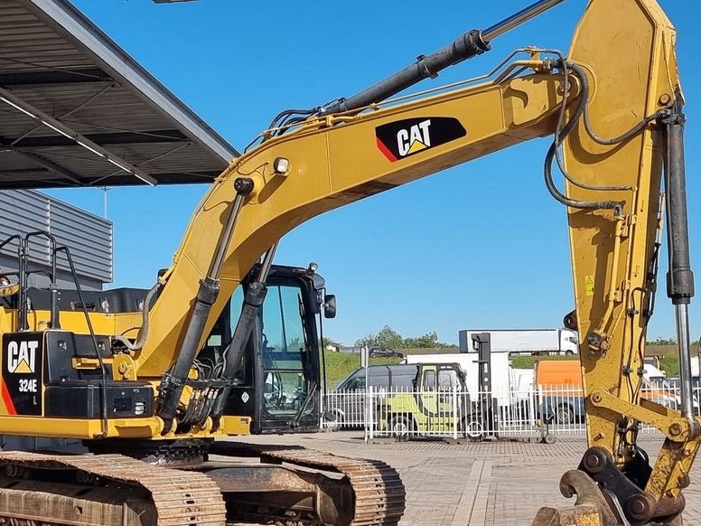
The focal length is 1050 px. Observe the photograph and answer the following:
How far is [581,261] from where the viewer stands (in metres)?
7.74

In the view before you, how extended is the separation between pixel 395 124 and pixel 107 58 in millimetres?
5765

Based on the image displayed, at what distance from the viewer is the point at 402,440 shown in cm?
2576

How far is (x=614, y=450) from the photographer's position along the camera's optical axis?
7.30 metres

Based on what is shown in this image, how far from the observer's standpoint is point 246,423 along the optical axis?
10.8 m

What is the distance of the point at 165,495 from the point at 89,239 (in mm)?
15843

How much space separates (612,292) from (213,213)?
4.00 metres

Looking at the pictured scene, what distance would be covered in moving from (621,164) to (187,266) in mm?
4271

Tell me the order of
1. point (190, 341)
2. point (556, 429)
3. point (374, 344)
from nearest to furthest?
point (190, 341), point (556, 429), point (374, 344)

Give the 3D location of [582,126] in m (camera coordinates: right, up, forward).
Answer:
(1.70, 1.00, 7.79)

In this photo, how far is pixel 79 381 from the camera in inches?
393

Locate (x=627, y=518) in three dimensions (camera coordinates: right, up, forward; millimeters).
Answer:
(1842, -1699, 7040)

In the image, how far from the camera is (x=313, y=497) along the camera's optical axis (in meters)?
10.6

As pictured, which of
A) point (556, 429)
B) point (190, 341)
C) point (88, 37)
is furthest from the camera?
point (556, 429)

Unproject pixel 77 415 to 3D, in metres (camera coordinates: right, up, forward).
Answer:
(-2.58, -1.44, 9.82)

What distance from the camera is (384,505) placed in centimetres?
1016

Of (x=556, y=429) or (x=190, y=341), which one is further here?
(x=556, y=429)

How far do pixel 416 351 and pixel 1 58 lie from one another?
4809cm

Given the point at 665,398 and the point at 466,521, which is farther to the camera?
the point at 665,398

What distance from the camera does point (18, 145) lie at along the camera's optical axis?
16727 mm

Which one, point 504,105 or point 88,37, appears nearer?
point 504,105

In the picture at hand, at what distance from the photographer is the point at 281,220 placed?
370 inches

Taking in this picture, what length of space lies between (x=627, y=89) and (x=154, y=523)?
205 inches
